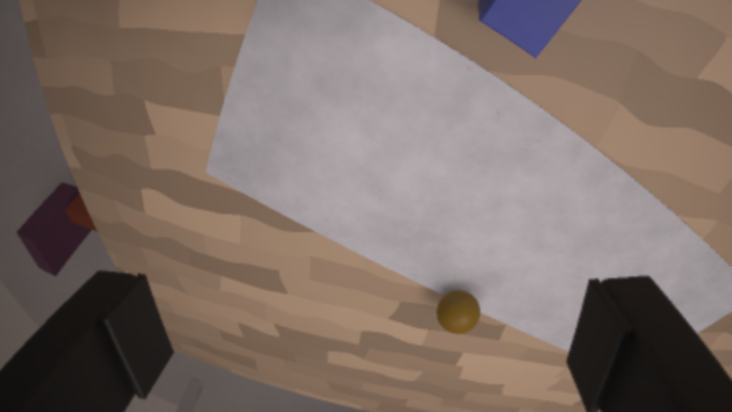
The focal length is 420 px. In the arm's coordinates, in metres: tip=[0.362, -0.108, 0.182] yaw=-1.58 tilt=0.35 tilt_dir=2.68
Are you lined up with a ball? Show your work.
Ball: pixel (458, 311)
Where the gripper would land: (441, 23)
Gap right in the picture: about 0.030 m
Gap up in the picture: about -0.245 m
Picture right, in the arm's axes = (cos(yaw), sin(yaw)) = (cos(-1.58), sin(-1.58)) = (-0.009, -1.000)
Picture up, in the arm's axes = (-sin(yaw), cos(yaw)) = (1.000, -0.009)
Move = gap right * picture right + gap up * picture up = 0.030 * (-0.009, -1.000) + (-0.245) * (1.000, -0.009) = (-0.245, -0.028) m
Target = tip + move = (0.362, -0.108) + (-0.245, -0.028) = (0.117, -0.136) m
Distance to move = sqrt((-0.245)^2 + (-0.028)^2) = 0.247 m
Lined up (within 0.02 m)? 0.247 >= 0.02, so no
